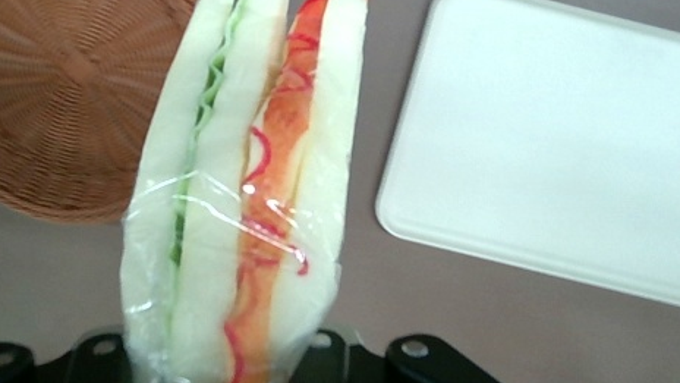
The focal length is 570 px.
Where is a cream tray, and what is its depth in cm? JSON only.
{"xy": [581, 137], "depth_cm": 57.0}
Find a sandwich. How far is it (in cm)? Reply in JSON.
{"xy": [244, 219], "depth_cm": 11.7}
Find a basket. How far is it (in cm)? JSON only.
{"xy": [32, 63], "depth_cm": 57.1}
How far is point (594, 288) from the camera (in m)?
0.600
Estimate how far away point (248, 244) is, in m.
0.115
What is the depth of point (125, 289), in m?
0.114
